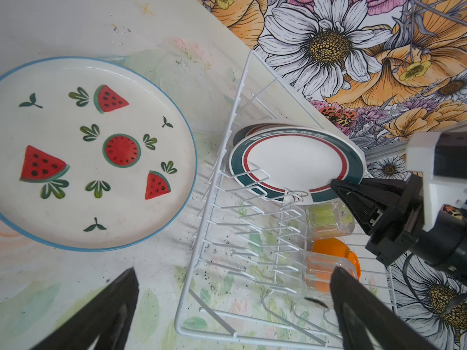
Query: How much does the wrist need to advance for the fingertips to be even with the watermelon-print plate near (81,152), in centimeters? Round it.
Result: 14 cm
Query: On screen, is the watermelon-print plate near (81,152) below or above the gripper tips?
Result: Above
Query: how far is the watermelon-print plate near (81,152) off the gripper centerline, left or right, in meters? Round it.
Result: Left by 0.16 m
